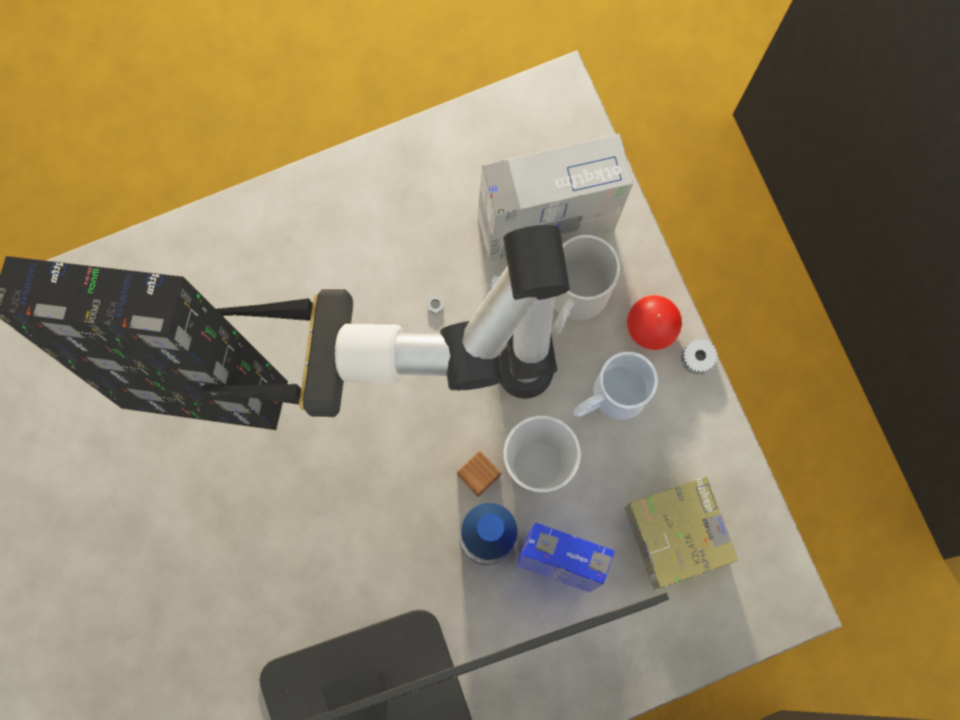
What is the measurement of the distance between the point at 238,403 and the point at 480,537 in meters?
0.34

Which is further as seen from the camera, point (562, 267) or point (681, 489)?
point (681, 489)

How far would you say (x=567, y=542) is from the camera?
182.7 centimetres

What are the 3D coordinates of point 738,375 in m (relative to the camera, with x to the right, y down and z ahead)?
(0.417, 0.025, 2.697)

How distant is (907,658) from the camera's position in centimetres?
261.8

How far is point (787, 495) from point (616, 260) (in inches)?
33.70

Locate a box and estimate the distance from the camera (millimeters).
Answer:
(565, 558), 1824 millimeters

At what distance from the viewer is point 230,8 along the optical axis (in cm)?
279.2

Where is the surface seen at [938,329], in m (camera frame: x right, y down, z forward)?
(0.626, -0.042, 2.284)

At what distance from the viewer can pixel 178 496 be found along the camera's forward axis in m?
1.99

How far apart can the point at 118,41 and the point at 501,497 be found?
1.21 meters

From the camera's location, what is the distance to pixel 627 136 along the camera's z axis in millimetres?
2769

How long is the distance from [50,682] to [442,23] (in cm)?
134.1

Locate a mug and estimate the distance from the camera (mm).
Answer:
(622, 387), 2026 mm

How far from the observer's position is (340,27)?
2.79m

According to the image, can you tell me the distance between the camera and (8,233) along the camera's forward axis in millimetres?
2708

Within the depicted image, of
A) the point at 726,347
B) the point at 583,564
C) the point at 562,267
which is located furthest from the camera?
the point at 726,347

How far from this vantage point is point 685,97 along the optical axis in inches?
109.66

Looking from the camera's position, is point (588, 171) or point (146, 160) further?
point (146, 160)
